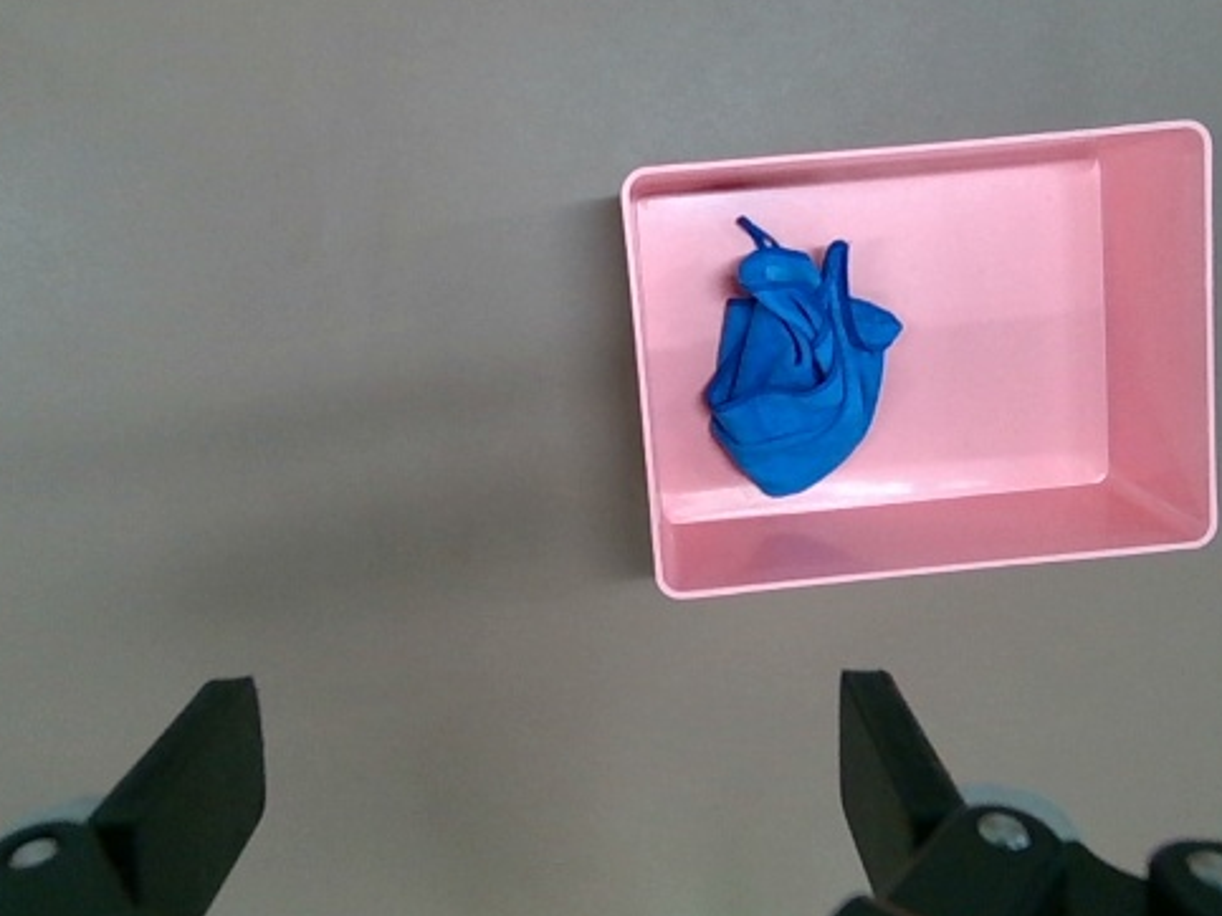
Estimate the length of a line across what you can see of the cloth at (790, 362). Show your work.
Physical size ≈ 10.1 cm
Opposite edges: (719, 349), (881, 380)
Size in the image = sqrt((881 - 719)^2 + (380 - 349)^2) = 165 px
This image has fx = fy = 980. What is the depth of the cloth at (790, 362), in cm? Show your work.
Distance from the camera = focal length * physical size / size in the image = 980 * 10.1 / 165 = 60.0 cm
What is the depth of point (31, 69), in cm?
59.8
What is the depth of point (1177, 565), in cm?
65.0
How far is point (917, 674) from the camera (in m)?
0.658
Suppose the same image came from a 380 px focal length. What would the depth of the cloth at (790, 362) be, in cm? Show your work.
Distance from the camera = focal length * physical size / size in the image = 380 * 10.1 / 165 = 23.3 cm
